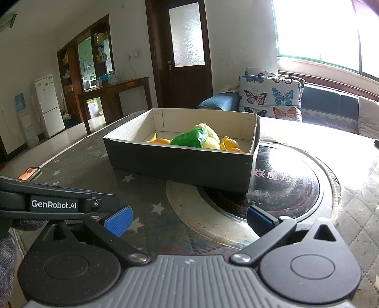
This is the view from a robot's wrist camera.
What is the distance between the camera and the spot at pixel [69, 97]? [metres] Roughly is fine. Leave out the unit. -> 3.4
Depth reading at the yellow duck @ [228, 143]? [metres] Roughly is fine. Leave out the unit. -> 0.3
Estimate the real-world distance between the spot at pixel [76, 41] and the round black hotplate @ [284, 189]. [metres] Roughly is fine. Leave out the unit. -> 4.4
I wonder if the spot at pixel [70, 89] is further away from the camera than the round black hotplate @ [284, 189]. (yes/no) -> Yes.
